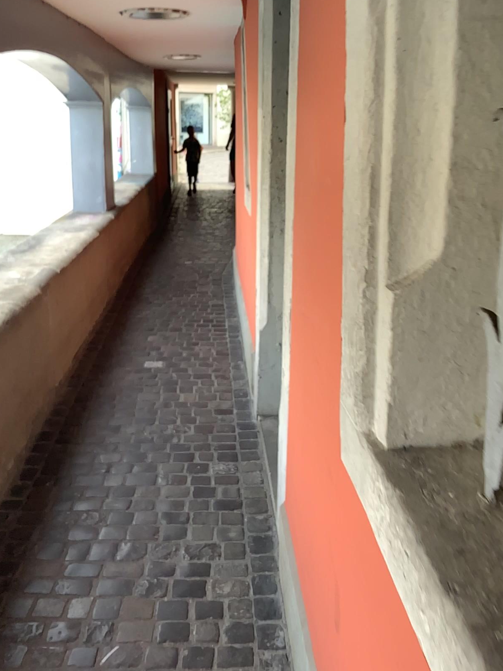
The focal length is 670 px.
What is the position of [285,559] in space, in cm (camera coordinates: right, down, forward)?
(11, 75, 228)

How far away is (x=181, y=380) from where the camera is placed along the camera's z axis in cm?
377

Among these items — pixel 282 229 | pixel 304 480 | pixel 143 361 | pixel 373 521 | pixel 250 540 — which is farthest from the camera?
pixel 143 361

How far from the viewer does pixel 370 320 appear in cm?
102

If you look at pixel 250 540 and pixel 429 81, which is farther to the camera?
pixel 250 540

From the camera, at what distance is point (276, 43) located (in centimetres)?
273

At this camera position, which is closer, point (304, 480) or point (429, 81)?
point (429, 81)

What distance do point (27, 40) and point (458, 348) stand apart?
2862mm

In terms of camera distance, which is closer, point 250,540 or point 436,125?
point 436,125

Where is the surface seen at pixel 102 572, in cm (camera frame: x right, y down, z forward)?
(-49, 78, 224)

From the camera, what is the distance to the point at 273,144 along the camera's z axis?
2.90 m

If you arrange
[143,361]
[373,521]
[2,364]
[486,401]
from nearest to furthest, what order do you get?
1. [486,401]
2. [373,521]
3. [2,364]
4. [143,361]

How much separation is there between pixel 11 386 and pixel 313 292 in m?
1.71

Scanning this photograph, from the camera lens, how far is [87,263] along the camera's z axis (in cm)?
435

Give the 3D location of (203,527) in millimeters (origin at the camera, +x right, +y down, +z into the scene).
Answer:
(-175, 704, 2484)

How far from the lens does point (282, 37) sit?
2.68 meters

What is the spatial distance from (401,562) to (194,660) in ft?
4.08

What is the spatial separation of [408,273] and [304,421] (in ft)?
2.27

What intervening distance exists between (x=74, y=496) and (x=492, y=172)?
7.19 ft

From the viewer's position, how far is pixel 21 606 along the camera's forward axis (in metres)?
2.08

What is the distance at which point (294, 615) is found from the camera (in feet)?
5.97

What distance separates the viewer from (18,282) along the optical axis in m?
3.31

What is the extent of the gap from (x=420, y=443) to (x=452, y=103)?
19.4 inches
